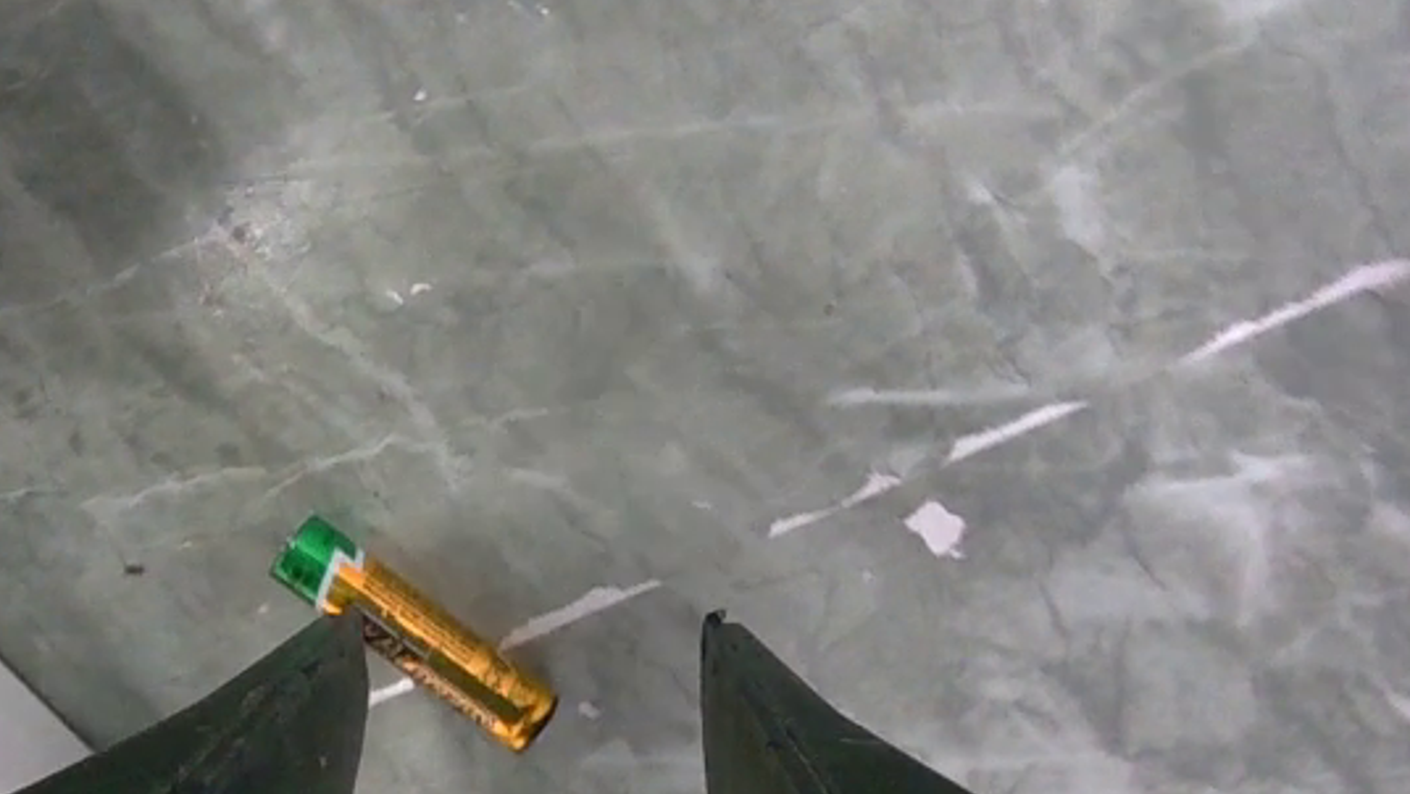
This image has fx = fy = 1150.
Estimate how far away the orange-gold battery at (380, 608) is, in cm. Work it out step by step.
Real span ≈ 4.4 cm
Edges: (291, 542), (540, 727)
Apparent span = √((540 − 291)² + (727 − 542)²) = 310 px
Depth = focal length × real span ÷ apparent span = 1150 × 4.4 ÷ 310 = 16.3 cm
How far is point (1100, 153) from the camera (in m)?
0.132
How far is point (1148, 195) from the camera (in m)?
0.133
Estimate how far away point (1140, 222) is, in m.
0.134
